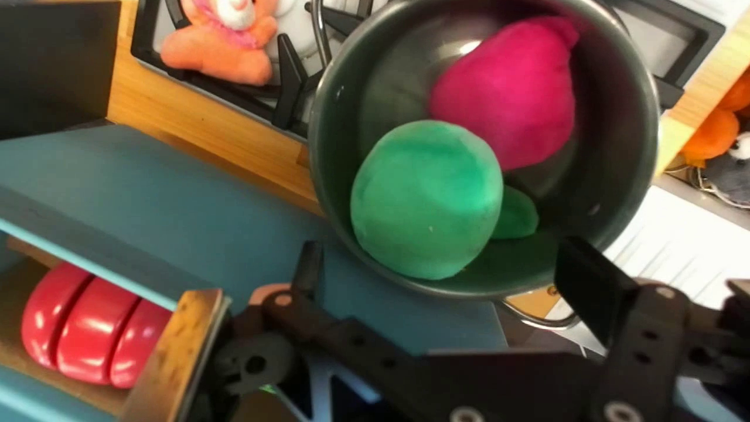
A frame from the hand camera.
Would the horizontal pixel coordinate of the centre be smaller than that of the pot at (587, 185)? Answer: yes
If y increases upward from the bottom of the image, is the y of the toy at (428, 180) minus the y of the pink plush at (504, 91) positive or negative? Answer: negative
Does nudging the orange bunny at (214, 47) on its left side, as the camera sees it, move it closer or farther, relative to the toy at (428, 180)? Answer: closer
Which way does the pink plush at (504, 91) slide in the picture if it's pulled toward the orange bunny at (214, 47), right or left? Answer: left
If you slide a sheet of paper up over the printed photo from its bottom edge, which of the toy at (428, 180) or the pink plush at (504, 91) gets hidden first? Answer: the toy
